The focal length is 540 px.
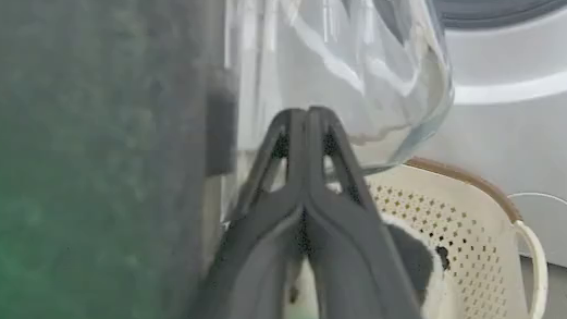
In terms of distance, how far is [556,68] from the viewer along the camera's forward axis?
49.5 cm

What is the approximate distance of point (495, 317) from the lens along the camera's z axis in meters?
0.53

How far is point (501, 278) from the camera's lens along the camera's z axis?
54.8 cm

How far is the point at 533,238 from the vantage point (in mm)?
515

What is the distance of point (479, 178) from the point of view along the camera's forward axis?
58.9cm
